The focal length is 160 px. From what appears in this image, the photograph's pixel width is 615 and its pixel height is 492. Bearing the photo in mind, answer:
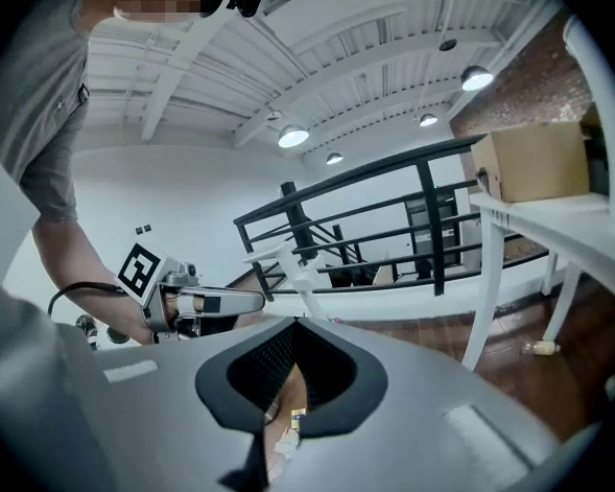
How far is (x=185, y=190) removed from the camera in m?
2.056

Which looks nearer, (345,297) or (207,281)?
(345,297)

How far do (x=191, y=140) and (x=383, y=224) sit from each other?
604.6cm

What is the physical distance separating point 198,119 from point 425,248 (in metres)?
7.818

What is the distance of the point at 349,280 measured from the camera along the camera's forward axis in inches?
154.40

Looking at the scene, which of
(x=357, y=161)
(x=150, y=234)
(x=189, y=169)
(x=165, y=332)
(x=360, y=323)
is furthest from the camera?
(x=357, y=161)

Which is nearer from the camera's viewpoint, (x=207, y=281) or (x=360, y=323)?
(x=360, y=323)

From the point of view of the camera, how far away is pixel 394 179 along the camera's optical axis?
16.183ft

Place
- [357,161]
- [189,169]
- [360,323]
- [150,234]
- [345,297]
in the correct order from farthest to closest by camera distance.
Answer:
[357,161]
[189,169]
[150,234]
[345,297]
[360,323]

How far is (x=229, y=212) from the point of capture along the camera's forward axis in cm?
278.2

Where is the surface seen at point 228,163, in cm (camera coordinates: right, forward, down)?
(-163.9, 284.4, -172.3)

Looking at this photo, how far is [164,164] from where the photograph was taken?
173.8 cm

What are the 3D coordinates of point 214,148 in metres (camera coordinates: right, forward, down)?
(-1.837, 2.560, -1.945)

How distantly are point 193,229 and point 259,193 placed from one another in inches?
73.44

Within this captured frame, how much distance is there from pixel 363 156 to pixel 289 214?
183.50 inches

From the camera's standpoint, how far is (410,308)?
2.989 ft

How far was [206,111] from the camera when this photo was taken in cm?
187.1

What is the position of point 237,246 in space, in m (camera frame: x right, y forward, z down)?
(-1.324, 2.842, 0.004)

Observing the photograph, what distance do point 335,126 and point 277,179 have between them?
220.3cm

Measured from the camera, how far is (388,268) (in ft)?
15.253

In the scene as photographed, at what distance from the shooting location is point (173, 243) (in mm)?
1844

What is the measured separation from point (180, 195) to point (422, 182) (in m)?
2.914

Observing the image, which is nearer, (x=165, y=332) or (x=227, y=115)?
(x=165, y=332)
